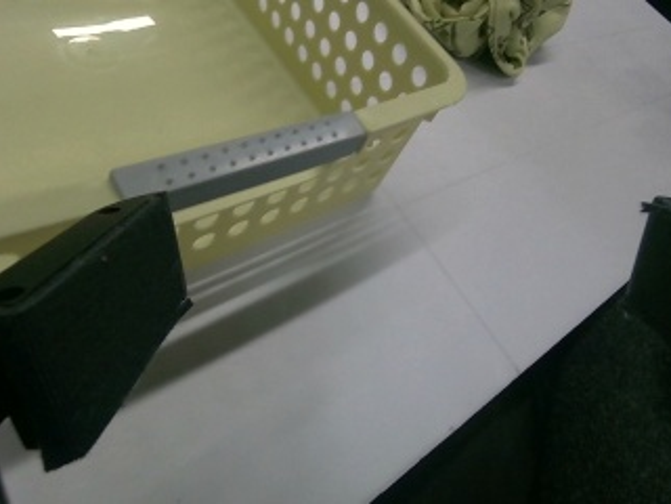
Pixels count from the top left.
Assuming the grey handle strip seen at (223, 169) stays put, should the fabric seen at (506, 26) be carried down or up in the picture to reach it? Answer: Down
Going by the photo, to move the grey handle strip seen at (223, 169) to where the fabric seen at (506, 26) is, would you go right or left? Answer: Right
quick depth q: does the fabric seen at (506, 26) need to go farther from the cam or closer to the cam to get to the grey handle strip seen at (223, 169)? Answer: Closer
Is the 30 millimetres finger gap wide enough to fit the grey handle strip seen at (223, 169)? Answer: Yep
